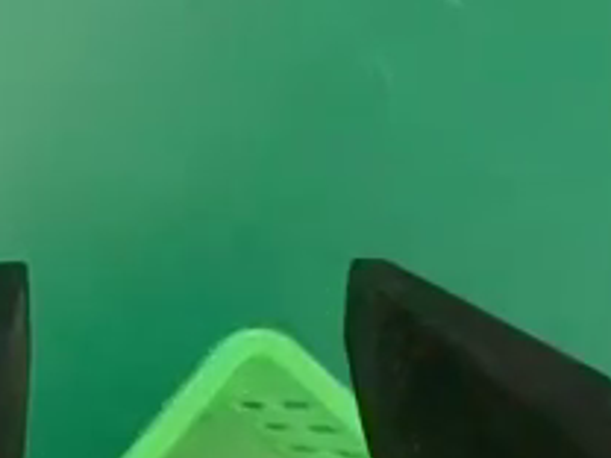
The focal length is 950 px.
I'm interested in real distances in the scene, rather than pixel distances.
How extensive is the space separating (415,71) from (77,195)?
9.1 centimetres

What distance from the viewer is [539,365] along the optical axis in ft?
0.27

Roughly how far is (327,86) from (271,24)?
21mm

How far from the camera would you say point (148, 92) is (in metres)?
0.23

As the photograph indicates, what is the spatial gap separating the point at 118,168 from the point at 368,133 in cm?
6.3

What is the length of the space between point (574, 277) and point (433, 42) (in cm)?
6.8

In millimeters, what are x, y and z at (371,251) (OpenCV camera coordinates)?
(15, 5, 242)

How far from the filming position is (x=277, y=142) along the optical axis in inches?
9.29

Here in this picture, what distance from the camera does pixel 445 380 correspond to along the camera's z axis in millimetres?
86

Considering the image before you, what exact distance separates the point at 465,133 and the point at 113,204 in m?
0.09

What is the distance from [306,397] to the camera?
0.597 feet

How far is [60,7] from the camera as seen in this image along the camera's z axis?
0.22m

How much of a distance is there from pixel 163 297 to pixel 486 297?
80 millimetres

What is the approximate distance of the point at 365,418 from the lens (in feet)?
0.34

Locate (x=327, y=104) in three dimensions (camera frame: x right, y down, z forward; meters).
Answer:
(0.005, -0.031, 0.240)

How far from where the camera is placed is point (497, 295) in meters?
0.25

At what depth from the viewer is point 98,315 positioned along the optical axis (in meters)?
0.22

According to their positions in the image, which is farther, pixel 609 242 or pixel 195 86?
pixel 609 242

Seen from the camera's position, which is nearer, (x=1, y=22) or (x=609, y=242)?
(x=1, y=22)

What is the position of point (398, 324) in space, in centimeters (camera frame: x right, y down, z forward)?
(0.8, 0.9, 9.5)

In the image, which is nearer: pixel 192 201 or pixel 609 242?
pixel 192 201
